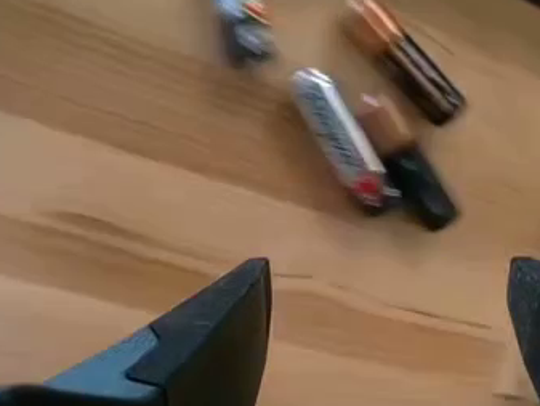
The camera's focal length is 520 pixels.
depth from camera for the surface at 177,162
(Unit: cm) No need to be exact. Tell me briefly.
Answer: 17 cm from the camera.
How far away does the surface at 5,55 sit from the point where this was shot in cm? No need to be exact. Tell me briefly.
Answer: Roughly 16 cm from the viewpoint.
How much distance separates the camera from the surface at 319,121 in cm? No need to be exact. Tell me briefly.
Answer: That's 16 cm.
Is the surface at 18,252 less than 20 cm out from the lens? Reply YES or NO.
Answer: YES
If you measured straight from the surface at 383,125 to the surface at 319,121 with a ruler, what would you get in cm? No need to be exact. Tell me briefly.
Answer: Around 2 cm, point to point.
